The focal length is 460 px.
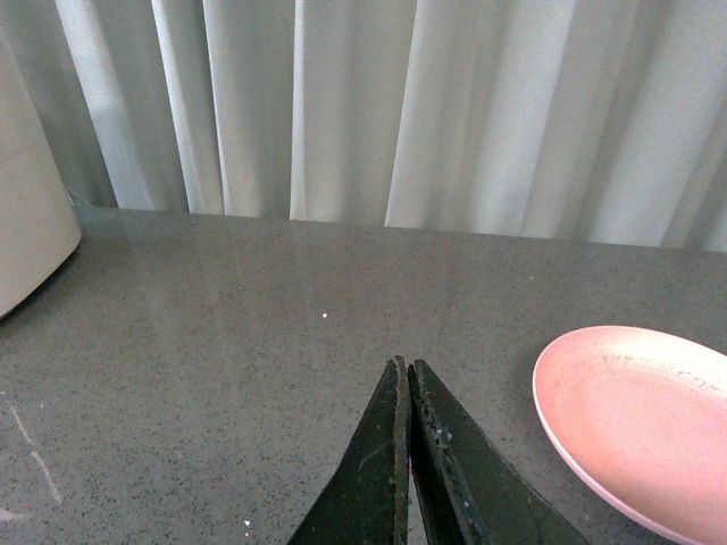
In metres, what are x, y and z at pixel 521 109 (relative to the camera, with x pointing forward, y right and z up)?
(0.590, 0.208, 0.222)

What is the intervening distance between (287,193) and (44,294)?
1.188 ft

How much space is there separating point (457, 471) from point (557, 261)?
0.629 m

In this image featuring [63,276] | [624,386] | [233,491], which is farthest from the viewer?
[63,276]

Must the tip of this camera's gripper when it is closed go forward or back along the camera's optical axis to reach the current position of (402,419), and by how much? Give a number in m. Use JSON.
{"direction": "back", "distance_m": 0.024}

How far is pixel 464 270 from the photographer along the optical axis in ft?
2.008

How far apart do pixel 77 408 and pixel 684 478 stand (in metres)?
0.506

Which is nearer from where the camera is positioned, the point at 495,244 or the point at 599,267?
the point at 599,267

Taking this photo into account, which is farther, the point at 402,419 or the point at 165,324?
the point at 165,324

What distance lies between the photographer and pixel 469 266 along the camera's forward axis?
62.1 cm

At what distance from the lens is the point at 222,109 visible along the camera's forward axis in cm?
62.9

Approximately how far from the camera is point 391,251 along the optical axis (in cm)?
66.0

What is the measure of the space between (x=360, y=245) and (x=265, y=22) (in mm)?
325

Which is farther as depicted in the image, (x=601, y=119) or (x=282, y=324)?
(x=601, y=119)

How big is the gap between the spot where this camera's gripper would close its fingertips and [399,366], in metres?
0.004

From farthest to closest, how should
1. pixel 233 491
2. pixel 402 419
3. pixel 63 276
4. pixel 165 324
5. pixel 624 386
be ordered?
pixel 63 276 → pixel 165 324 → pixel 624 386 → pixel 233 491 → pixel 402 419

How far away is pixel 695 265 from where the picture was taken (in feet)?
2.066

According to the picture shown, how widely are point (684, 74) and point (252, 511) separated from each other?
666 mm

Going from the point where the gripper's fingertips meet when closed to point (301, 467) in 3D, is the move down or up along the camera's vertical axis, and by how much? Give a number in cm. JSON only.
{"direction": "down", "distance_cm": 12.5}

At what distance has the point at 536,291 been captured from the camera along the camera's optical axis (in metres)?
0.568

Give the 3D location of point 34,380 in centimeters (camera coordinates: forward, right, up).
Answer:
(43.1, -31.5, -9.8)

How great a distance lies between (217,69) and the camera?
1.957 feet

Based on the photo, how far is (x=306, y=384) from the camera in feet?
1.405

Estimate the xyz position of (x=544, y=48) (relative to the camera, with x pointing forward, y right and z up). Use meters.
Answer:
(0.544, 0.220, 0.279)

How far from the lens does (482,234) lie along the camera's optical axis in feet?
2.336

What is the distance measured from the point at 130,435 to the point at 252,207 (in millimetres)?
445

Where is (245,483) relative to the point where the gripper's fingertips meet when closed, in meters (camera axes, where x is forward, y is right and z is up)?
(0.238, -0.097, -0.132)
